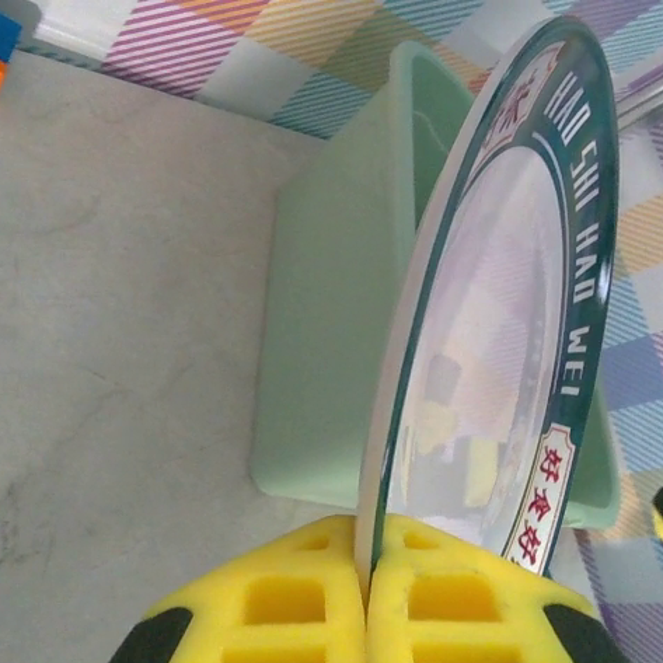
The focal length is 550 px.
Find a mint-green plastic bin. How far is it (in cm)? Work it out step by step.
Pixel: (351, 210)
Edges: (275, 493), (406, 42)
Size in the image = sqrt((406 - 275)**2 + (493 - 42)**2) = 470 px
Physical size ~ 36.0 cm
Depth = focal length * physical size / size in the image = 550 * 36.0 / 470 = 42.1 cm
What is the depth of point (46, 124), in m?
0.401
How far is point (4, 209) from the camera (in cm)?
36.1
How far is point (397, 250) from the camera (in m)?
0.343
